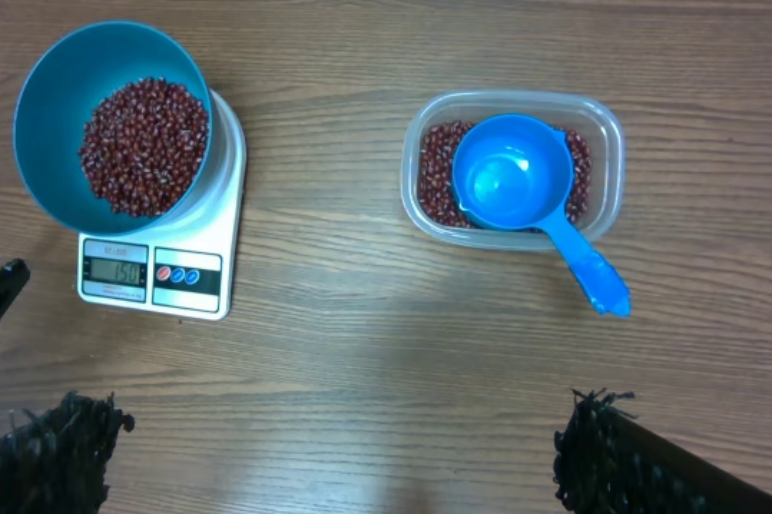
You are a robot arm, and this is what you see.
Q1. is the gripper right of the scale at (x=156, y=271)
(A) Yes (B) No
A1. (A)

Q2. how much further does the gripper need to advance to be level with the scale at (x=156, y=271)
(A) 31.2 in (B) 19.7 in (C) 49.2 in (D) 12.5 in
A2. (D)

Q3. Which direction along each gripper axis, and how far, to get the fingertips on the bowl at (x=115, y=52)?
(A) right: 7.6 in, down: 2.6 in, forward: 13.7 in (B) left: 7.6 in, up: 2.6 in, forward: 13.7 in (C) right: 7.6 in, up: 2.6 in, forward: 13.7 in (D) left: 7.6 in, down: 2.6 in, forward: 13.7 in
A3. (B)

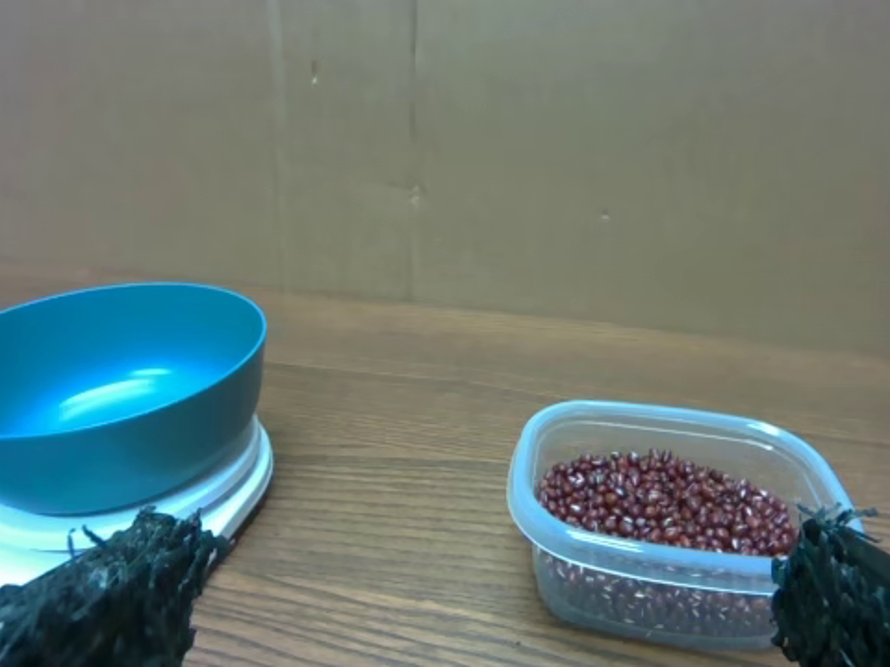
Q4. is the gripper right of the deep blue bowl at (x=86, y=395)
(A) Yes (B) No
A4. (A)

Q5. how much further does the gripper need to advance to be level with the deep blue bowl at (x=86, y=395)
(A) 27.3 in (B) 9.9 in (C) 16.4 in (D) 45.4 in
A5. (B)

